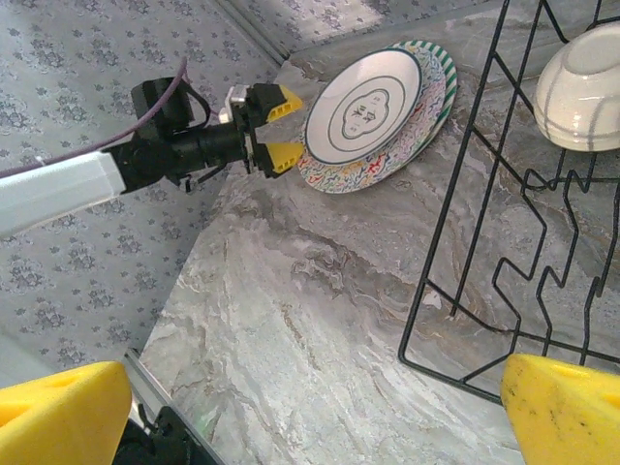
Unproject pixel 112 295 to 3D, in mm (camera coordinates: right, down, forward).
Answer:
(-391, 124, 741)

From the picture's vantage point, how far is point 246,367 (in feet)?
1.774

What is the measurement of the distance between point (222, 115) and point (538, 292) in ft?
1.456

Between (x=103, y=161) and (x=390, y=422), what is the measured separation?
0.417 metres

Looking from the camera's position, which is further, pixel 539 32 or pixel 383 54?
pixel 383 54

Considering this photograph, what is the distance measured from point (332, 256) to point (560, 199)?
27.2 centimetres

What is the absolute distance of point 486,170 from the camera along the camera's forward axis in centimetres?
42.6

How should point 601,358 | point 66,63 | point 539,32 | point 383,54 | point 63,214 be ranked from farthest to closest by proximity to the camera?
point 66,63, point 383,54, point 539,32, point 63,214, point 601,358

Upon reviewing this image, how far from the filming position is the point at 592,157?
35.7 centimetres

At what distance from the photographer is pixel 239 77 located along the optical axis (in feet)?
2.772

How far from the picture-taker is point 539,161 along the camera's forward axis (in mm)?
393

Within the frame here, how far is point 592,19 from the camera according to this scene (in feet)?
1.372

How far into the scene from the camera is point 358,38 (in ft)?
2.332

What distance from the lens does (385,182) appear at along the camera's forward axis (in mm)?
515

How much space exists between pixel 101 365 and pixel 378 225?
0.432 meters

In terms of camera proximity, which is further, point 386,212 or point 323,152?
point 323,152

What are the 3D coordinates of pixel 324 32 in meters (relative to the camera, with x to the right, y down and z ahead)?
(0.026, -0.408, 0.764)

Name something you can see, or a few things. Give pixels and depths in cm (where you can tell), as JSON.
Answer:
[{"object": "squiggle-patterned plate", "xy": [383, 165], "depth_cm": 51.0}, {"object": "black wire dish rack", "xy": [431, 252]}]
